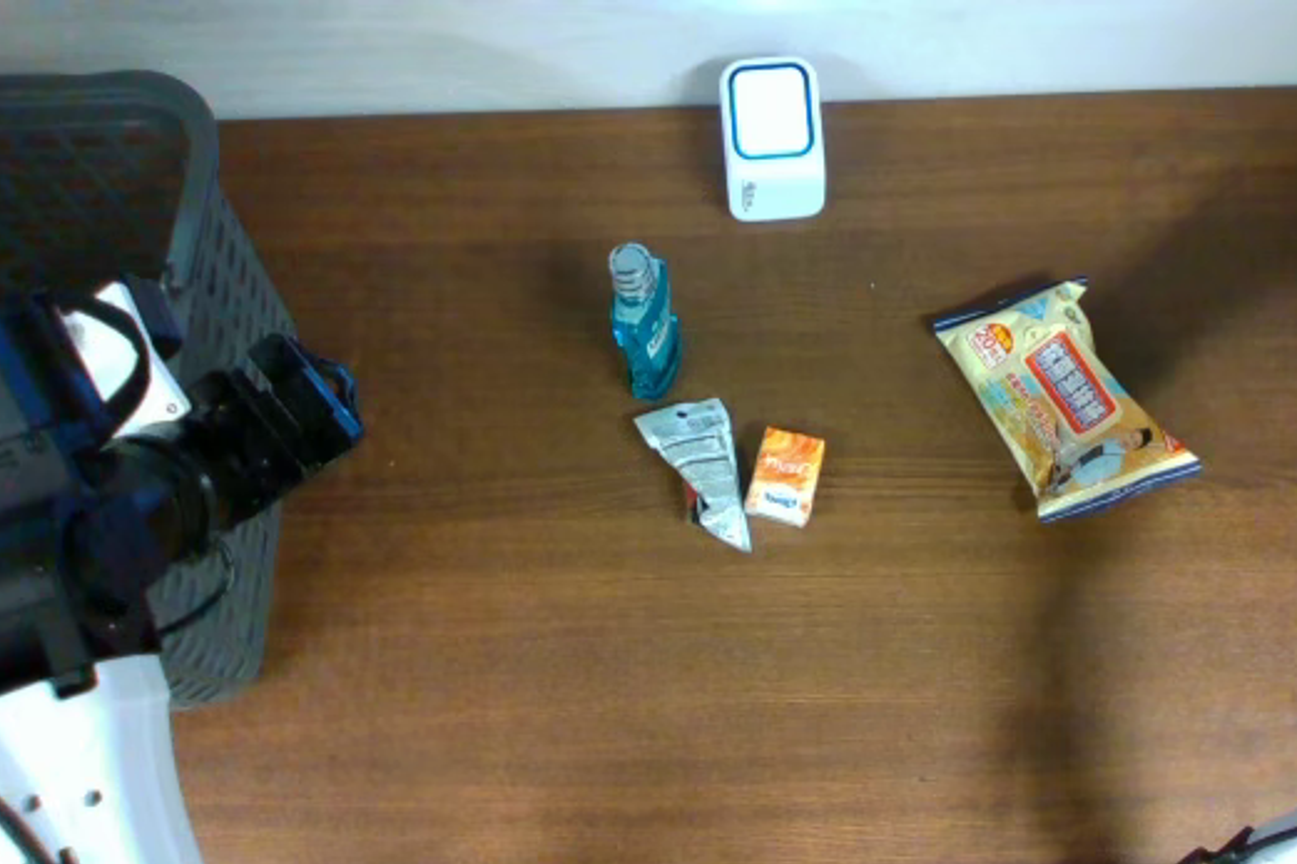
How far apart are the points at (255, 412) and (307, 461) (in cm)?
3.3
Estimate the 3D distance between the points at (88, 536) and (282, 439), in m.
0.156
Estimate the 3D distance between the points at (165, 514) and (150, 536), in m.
0.050
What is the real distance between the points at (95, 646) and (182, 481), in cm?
13.5
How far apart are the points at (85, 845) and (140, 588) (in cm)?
8.9
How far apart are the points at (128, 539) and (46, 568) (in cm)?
3.9
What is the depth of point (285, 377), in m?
0.566
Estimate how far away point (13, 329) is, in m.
0.437
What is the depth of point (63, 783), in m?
0.374
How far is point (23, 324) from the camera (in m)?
0.440
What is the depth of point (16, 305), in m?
0.438
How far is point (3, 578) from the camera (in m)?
0.379
